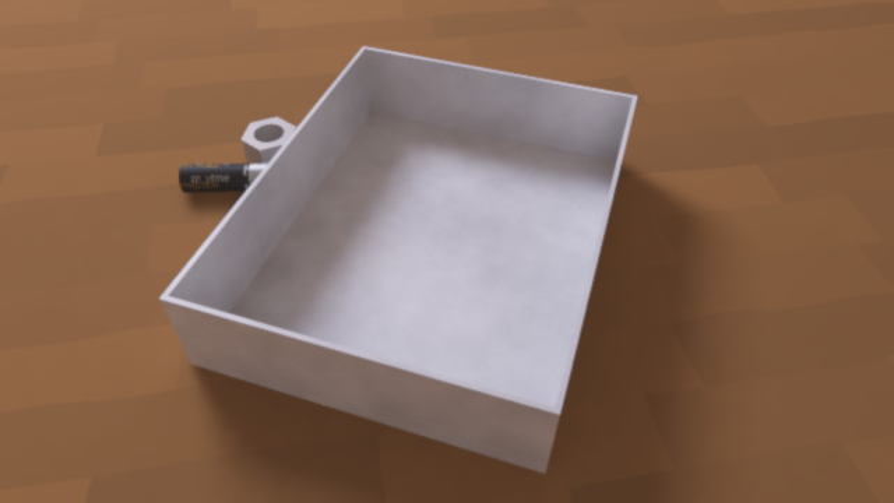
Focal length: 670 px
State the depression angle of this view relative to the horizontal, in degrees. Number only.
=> 47
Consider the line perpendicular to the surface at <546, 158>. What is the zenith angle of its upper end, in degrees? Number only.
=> 0
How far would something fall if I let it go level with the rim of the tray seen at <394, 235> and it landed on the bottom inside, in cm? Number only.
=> 4
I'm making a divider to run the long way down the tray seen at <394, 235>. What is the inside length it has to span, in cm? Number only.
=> 18
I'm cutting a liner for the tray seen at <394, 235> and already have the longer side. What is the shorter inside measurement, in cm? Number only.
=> 14
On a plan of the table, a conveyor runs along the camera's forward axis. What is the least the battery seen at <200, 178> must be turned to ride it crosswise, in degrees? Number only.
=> 2
